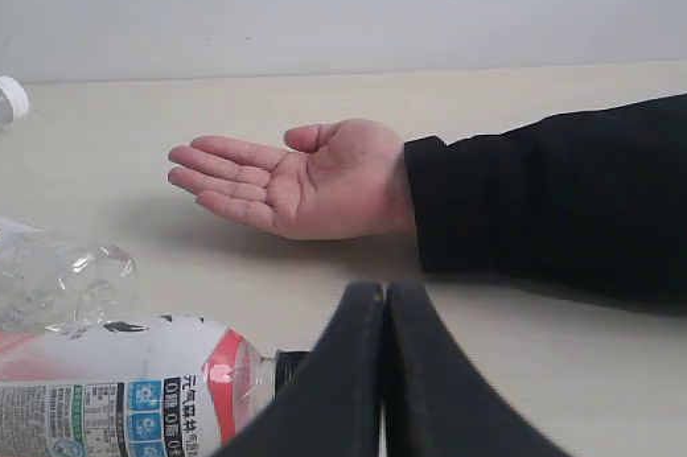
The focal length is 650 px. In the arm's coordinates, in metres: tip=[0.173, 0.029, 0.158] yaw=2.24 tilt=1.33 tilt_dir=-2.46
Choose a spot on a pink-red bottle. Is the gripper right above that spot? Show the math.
Pink-red bottle: at (93, 398)
Going straight down, the gripper lands: below the image
Gap right in the image ≈ -0.115 m
Gap up in the image ≈ 0.073 m
Image right, in the arm's axes = (cos(yaw), sin(yaw)) = (cos(2.24), sin(2.24)) = (-0.620, 0.784)
Image up, in the arm's axes = (-sin(yaw), cos(yaw)) = (-0.784, -0.620)
Move = gap right * image right + gap up * image up = -0.115 * (-0.620, 0.784) + 0.073 * (-0.784, -0.620) = (0.014, -0.135) m
Target = tip + move = (0.173, 0.029) + (0.014, -0.135) = (0.187, -0.106) m
Distance to move = sqrt(0.014^2 + (-0.135)^2) = 0.136 m
Lined up (within 0.02 m)? 0.136 >= 0.02, so no
